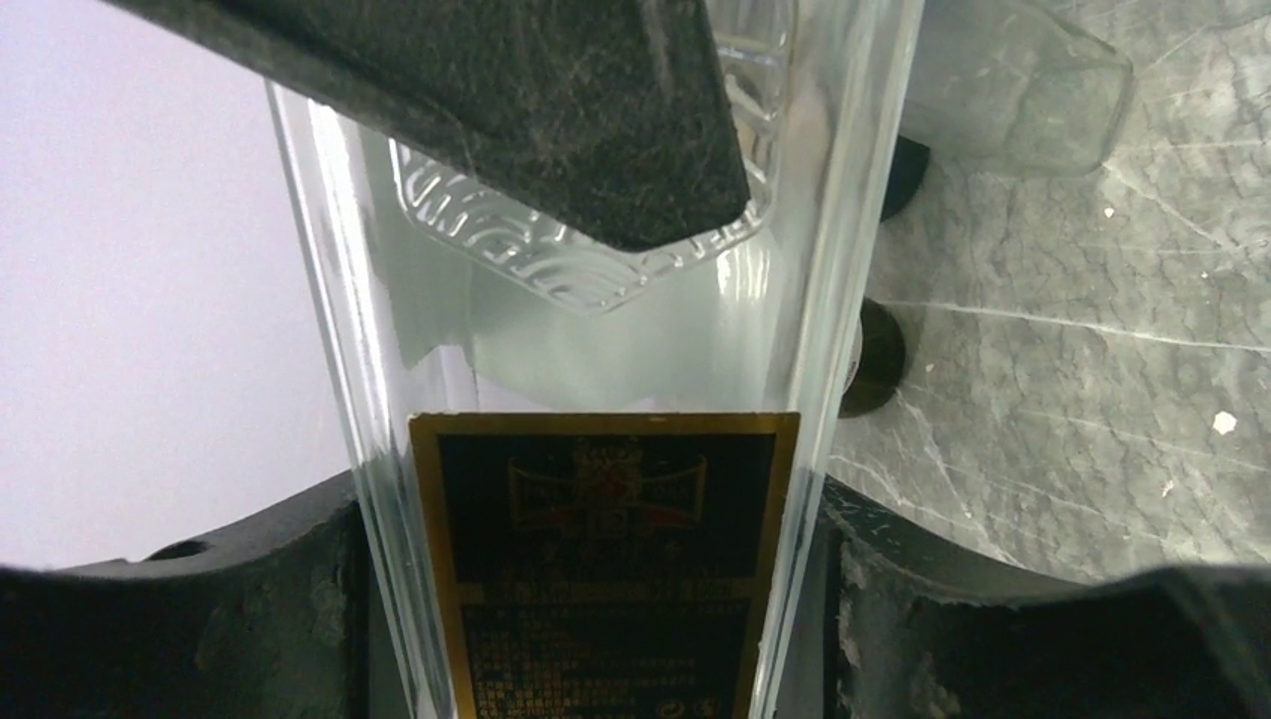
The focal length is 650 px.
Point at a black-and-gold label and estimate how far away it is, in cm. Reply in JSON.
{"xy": [601, 516], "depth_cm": 8.0}
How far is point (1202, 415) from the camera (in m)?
0.23
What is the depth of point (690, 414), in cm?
7.5
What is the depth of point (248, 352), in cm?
53.6
